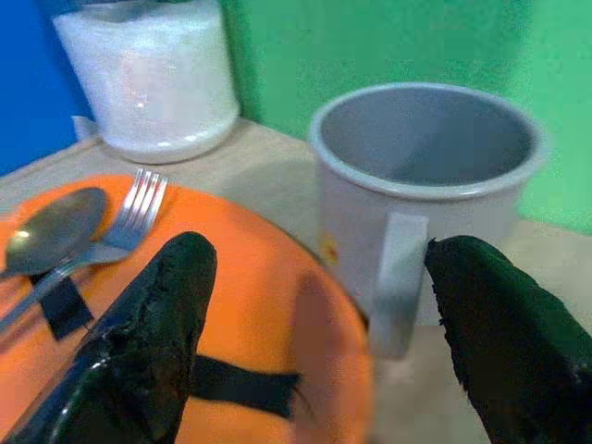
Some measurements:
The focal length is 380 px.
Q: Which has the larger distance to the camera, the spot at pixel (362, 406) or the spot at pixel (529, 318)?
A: The spot at pixel (362, 406)
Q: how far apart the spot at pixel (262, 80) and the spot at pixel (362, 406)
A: Approximately 257mm
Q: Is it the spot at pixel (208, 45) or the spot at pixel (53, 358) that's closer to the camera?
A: The spot at pixel (53, 358)
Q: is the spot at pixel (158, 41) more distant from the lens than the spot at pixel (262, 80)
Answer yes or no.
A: No
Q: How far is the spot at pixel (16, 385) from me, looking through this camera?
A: Approximately 162mm
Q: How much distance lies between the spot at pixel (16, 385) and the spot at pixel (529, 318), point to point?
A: Approximately 196mm
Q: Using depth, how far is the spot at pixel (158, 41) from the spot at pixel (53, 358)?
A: Approximately 205mm
